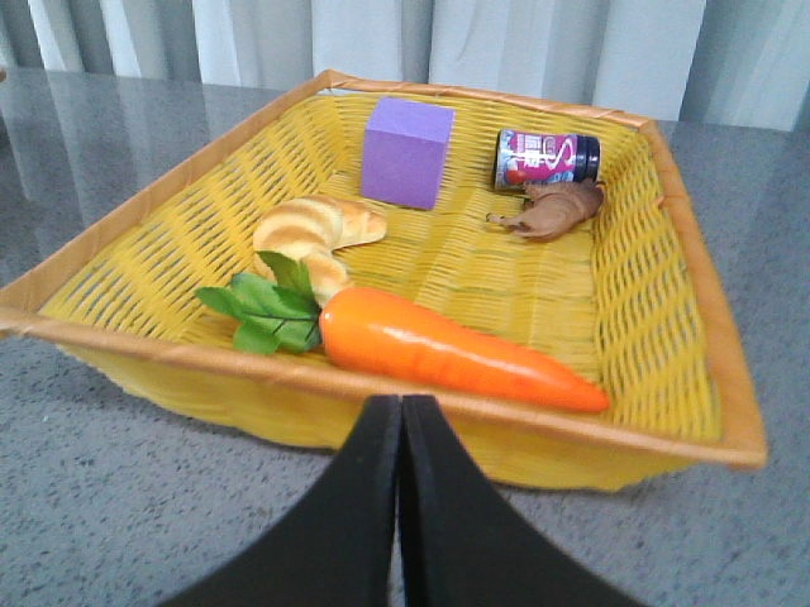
Question: Can you estimate how wide the purple block near column 406, row 142 actually is (centimeters)?
Answer: 6.0

Question: What depth would a depth sensor at the camera report for the croissant near column 305, row 228 (centimeters)?
Answer: 36.6

Question: I'd like the distance from the camera to the purple block near column 406, row 142. Use centimeters.
Answer: 44.5

